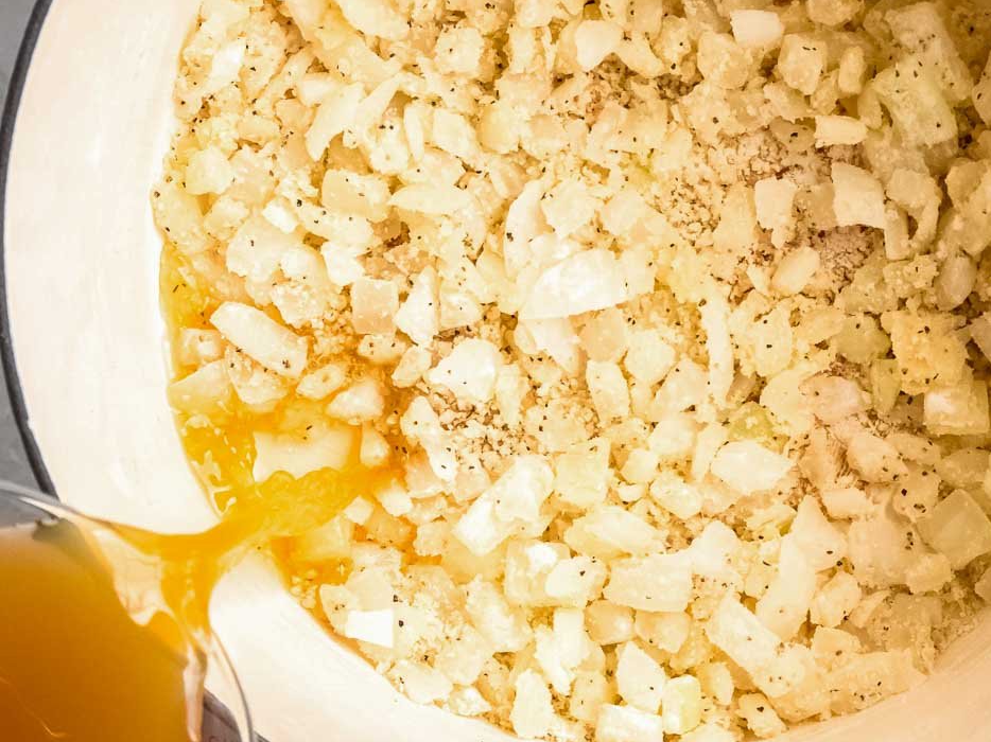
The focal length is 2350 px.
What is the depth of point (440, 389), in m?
0.558
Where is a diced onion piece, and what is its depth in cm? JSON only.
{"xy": [576, 286], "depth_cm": 55.4}
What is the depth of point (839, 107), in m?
0.563
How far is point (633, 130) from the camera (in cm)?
56.0
